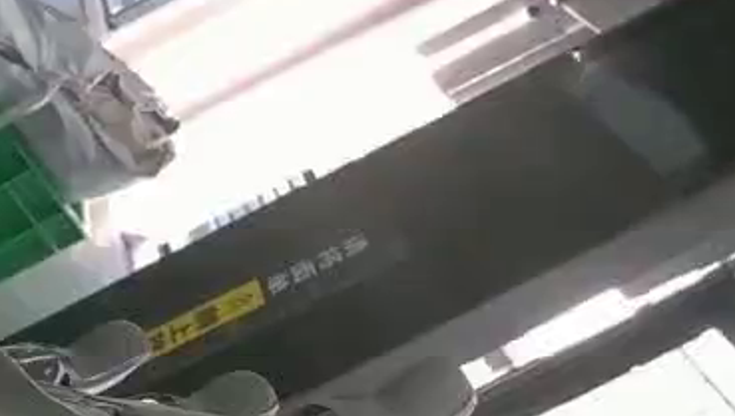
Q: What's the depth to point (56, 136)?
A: 62.4 cm.
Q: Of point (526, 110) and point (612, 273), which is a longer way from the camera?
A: Point (526, 110).
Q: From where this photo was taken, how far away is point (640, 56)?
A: 54.6 cm.
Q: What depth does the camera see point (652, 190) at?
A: 46.8 cm.
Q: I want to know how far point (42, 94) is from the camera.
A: 57.9 cm.
